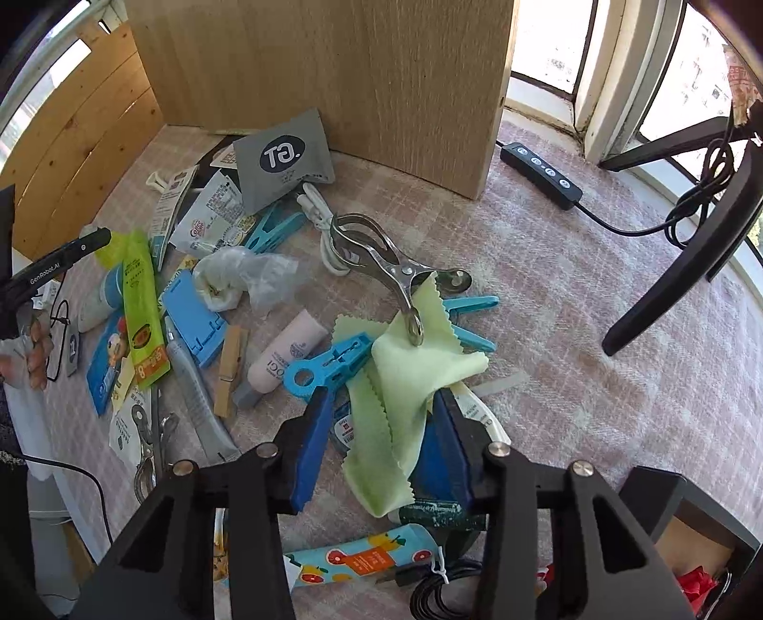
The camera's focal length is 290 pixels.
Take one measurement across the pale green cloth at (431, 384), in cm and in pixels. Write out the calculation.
Real size ~ 7.3 cm
Edge pixels: (352, 421), (488, 358)
Size in the image = sqrt((488 - 352)**2 + (421 - 358)**2) = 150 px
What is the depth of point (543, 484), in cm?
6.3
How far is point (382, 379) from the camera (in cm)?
13.0
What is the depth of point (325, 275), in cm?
18.5
